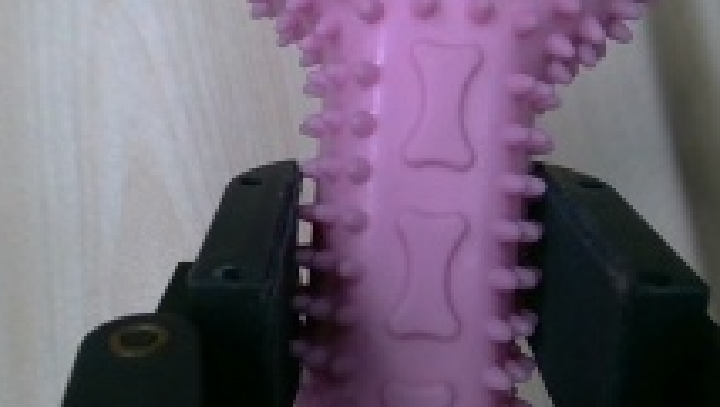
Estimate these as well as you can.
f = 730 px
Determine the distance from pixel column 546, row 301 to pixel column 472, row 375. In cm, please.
1.7 centimeters

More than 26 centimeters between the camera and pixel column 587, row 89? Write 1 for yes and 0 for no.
0

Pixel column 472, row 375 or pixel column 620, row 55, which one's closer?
pixel column 472, row 375

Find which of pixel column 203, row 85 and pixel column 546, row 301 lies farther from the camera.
pixel column 203, row 85

